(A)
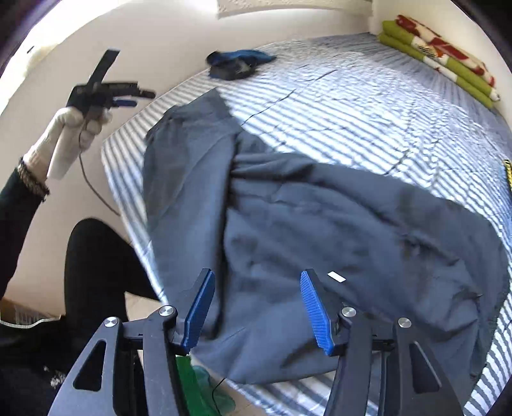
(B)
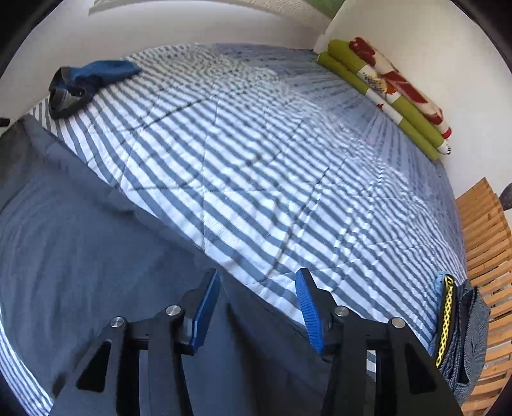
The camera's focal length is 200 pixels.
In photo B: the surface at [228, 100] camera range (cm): 30.7
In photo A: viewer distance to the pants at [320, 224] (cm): 18.7
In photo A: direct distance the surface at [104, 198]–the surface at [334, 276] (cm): 81.0
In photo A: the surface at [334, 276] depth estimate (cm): 16.6
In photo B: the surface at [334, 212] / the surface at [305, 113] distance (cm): 23.9
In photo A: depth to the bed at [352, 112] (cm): 30.9
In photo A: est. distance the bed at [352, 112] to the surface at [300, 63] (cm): 31.1
